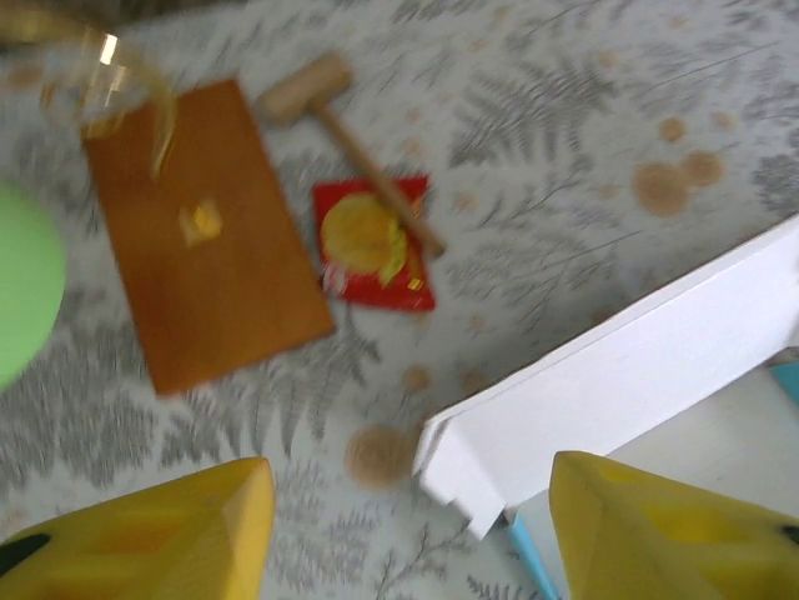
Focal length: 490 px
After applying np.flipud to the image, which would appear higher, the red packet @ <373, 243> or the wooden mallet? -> The red packet.
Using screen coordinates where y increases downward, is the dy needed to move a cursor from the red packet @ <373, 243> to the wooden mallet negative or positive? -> Negative.
